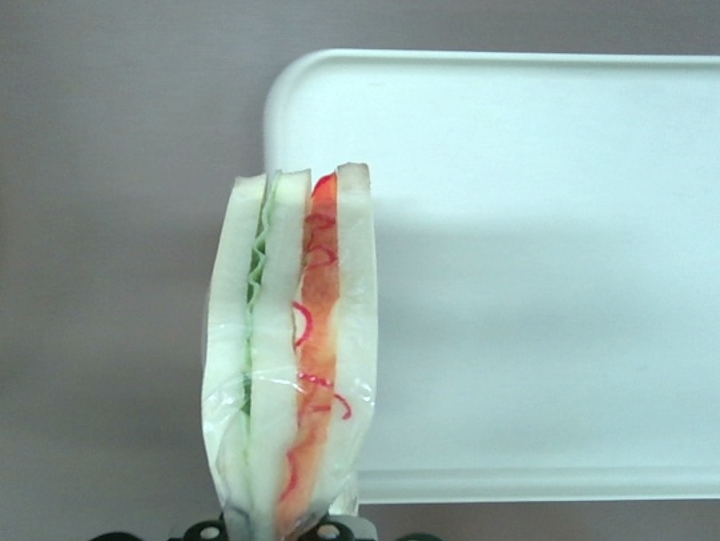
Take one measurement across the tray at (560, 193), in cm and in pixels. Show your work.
True span ≈ 27.0 cm
Opposite edges: (505, 53), (505, 500)
Apparent span = 500 − 53 = 447 px
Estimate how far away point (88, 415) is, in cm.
32.5
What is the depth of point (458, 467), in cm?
34.2
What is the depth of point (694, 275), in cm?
29.7
